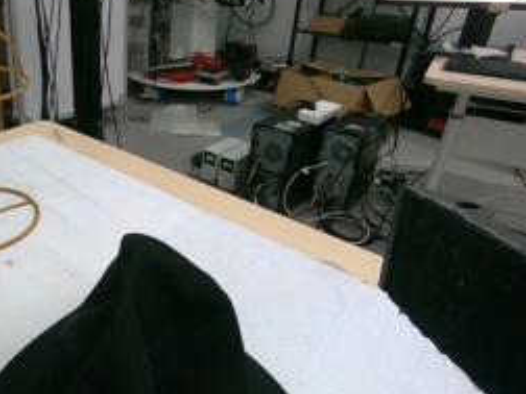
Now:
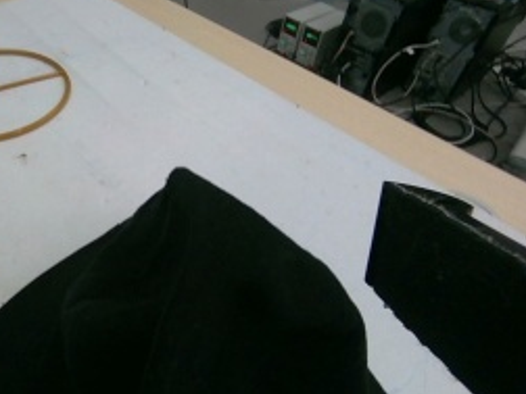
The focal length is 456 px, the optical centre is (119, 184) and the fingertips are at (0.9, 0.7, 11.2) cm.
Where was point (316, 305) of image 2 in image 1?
[202, 288]
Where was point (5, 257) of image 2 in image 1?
[5, 332]
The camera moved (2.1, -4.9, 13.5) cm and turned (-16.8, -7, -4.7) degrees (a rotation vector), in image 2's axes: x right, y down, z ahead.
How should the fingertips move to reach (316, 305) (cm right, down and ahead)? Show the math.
In image 1: (202, 288)
Lens distortion: small
With the camera's turn undone = (202, 288) rotated by (16.8, 7, 4.7) degrees = (255, 162)
Parallax in y = 162 - 305 = -143 px
Pixels from centre = 162 - 184 = -22 px
Depth = (focal length * move down - pixels from centre * move ahead) / parallax = (456 * (-4.9) - (-22) * 13.5) / (-143) = (-2234.4 - (-297)) / (-143) = -1937.4 / (-143) = 13.5 cm
Right of the camera = (x - centre x) * depth / focal length = (316 - 119) * 13.5 / 456 = 5.8 cm
Down from the camera = (y - centre y) * depth / focal length = (305 - 184) * 13.5 / 456 = 3.6 cm
Offset = (right, down, depth) - fingertips = (5.8, 3.6, 13.5) - (0.9, 0.7, 11.2) = (4.9, 2.9, 2.3) cm
Between the fingers? no
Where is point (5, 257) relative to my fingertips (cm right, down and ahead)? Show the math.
In image 1: (5, 332)
Lens distortion: small
With the camera's turn undone = (5, 332) rotated by (16.8, 7, 4.7) degrees = (61, 185)
Parallax in y = 185 - 257 = -72 px
Pixels from centre = 185 - 184 = 1 px
Depth = (focal length * move down - pixels from centre * move ahead) / parallax = (456 * (-4.9) - 1 * 13.5) / (-72) = (-2234.4 - 13.5) / (-72) = -2247.9 / (-72) = 31.2 cm
Right of the camera = (x - centre x) * depth / focal length = (5 - 119) * 31.2 / 456 = -7.8 cm
Down from the camera = (y - centre y) * depth / focal length = (257 - 184) * 31.2 / 456 = 5.0 cm
Offset = (right, down, depth) - fingertips = (-7.8, 5.0, 31.2) - (0.9, 0.7, 11.2) = (-8.7, 4.3, 20.0) cm
Between the fingers? no
